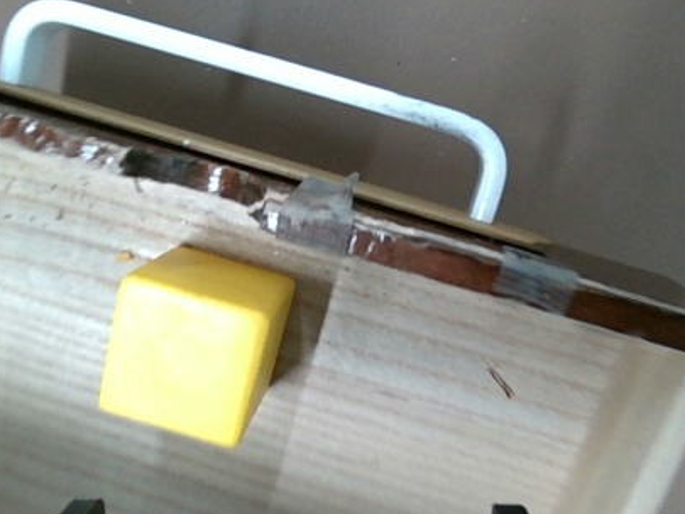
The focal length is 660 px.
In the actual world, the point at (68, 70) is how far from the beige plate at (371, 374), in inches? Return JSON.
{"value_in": null}

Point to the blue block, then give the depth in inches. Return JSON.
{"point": null, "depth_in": null}

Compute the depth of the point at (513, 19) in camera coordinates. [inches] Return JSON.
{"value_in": 13.0}

